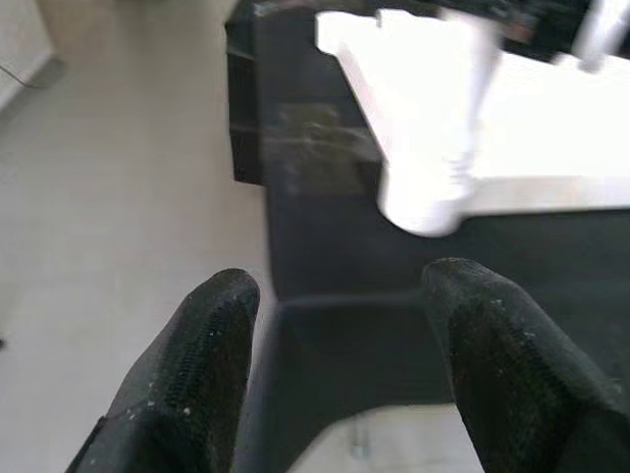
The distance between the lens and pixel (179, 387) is 2.4 in.
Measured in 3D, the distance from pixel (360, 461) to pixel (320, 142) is 30.3 in.
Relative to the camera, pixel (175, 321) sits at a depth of 2.9 in.
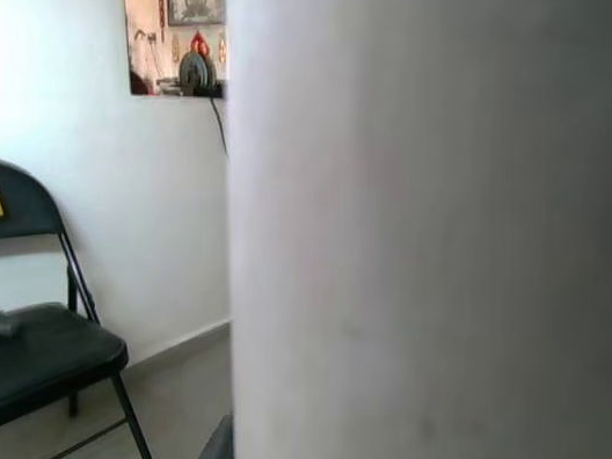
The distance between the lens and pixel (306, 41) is 1.7 in.
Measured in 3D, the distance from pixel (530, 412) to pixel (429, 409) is 0.4 in.
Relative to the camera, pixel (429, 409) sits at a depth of 1.8 in.
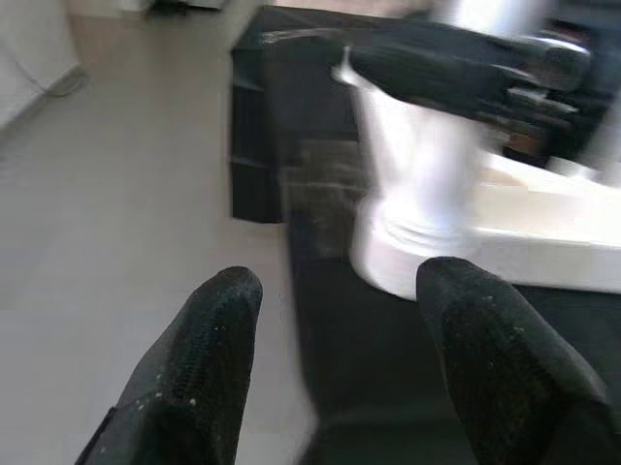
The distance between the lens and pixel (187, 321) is 2.8 in.
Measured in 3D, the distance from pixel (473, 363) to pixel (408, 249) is 5.8 in.
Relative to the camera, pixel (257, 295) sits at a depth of 4.0 in.
